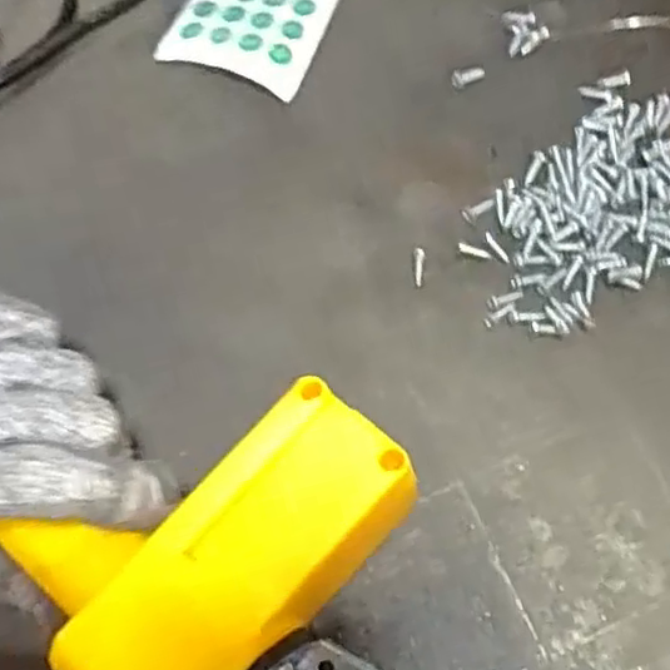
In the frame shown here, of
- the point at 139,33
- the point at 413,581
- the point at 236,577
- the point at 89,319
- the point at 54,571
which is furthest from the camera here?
the point at 139,33

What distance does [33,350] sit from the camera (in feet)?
0.851

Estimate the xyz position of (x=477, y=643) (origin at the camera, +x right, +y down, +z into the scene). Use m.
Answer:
(0.049, 0.106, 0.259)

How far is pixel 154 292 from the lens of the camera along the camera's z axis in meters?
0.319

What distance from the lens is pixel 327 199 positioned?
32.5 centimetres

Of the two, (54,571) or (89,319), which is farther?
(89,319)

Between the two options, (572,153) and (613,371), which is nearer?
(613,371)

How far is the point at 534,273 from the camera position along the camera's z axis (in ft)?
1.010

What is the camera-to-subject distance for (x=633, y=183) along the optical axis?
0.319m

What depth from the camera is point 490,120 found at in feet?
1.105

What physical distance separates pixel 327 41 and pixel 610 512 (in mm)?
222

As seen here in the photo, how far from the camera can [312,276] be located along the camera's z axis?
12.41 inches

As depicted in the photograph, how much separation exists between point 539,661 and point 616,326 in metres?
0.128

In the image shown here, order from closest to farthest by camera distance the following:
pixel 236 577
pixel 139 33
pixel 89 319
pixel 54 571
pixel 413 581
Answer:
pixel 236 577
pixel 54 571
pixel 413 581
pixel 89 319
pixel 139 33

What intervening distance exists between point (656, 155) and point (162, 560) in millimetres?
242

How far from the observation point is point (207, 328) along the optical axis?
1.029 ft

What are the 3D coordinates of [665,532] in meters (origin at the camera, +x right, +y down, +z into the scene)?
(0.118, 0.070, 0.268)

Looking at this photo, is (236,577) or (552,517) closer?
(236,577)

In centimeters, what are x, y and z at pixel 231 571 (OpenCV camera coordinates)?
(-2.9, 6.7, 22.3)

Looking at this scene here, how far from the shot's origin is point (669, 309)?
300 millimetres

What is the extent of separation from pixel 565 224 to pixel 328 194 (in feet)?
0.305

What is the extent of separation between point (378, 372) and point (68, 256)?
0.126m

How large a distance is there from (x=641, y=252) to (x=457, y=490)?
4.67 inches
